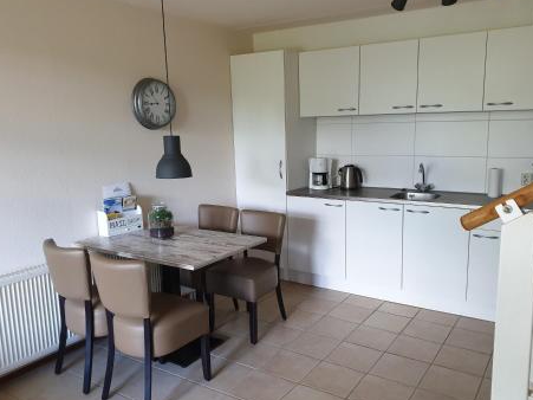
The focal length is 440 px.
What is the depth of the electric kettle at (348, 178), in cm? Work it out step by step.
Edge pixels: (350, 163), (350, 190)
Actual span ~ 24.1 cm
Apparent span = 190 - 163 = 27 px
Depth = focal length * actual span / apparent span = 440 * 24.1 / 27 = 392.7 cm
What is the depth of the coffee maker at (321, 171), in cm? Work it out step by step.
Edge pixels: (320, 157), (320, 189)
Actual span ~ 30.1 cm
Apparent span = 189 - 157 = 32 px
Depth = focal length * actual span / apparent span = 440 * 30.1 / 32 = 413.9 cm
